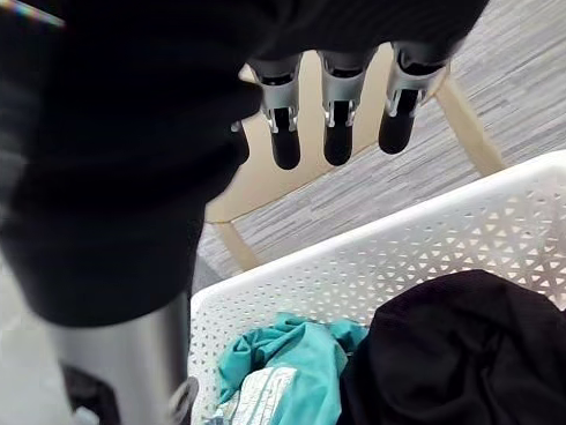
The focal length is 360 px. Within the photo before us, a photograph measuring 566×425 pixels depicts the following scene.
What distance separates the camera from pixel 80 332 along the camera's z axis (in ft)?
0.242

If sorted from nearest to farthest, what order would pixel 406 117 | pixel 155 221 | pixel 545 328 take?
1. pixel 155 221
2. pixel 406 117
3. pixel 545 328

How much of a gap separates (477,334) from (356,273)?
116mm

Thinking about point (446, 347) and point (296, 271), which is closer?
point (446, 347)

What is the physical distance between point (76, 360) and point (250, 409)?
28.1 centimetres

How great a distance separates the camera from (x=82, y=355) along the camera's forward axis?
0.078m

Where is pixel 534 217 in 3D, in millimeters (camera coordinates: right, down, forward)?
(198, 4, 290)

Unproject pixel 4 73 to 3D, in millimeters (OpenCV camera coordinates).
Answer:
(-35, -18, 46)

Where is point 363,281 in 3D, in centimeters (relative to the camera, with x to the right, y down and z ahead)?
(7.9, 6.8, 35.8)

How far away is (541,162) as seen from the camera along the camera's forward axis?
10.82 inches

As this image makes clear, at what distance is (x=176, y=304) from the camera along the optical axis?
8.1 cm

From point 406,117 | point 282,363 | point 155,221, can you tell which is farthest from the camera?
point 282,363

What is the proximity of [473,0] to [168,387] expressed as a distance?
11.5 centimetres

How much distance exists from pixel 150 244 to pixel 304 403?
0.266 meters

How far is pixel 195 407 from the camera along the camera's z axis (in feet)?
1.287

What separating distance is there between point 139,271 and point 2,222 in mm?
23

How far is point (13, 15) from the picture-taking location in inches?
1.71

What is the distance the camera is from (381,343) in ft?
0.950

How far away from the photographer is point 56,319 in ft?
0.236

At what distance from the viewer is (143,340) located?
7.9 centimetres

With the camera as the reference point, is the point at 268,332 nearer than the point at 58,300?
No

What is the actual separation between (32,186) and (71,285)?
21 mm

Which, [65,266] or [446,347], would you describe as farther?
[446,347]
